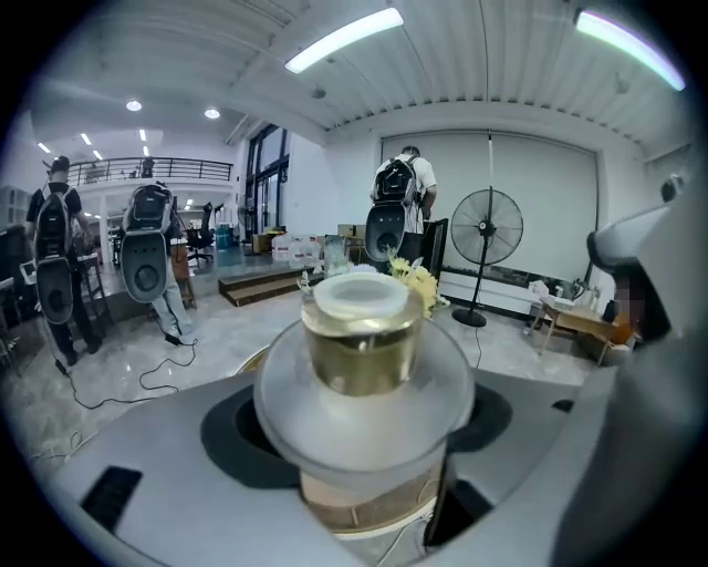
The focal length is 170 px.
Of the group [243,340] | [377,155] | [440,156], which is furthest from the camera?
[377,155]

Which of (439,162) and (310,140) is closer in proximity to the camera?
(439,162)

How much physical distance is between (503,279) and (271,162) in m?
6.559

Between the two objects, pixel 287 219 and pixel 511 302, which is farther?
pixel 287 219

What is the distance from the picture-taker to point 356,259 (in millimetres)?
2235

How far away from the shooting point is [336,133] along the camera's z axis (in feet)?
8.445

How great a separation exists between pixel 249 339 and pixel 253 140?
25.447ft

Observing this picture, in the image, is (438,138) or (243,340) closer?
(243,340)

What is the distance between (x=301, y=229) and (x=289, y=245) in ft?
3.201

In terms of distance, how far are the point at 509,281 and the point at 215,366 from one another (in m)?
3.144

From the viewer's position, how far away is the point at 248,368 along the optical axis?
0.408 metres

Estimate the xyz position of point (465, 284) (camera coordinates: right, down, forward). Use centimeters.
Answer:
(150.4, 2.2, 206.5)

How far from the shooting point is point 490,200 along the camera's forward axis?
51.76 inches

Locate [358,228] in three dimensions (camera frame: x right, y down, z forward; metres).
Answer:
(0.051, -0.918, 2.767)

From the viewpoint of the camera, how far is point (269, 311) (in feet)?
5.377

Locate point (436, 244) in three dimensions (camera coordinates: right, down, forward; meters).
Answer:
(0.873, -0.417, 1.689)

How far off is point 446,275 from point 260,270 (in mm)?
2813

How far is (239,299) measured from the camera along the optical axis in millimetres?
1651

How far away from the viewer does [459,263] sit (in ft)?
7.438

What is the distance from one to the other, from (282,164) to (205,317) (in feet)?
15.128

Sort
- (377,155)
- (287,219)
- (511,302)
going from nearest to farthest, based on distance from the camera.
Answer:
(511,302) < (377,155) < (287,219)

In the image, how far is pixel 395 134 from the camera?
2.210m

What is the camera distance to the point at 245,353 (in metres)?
0.994
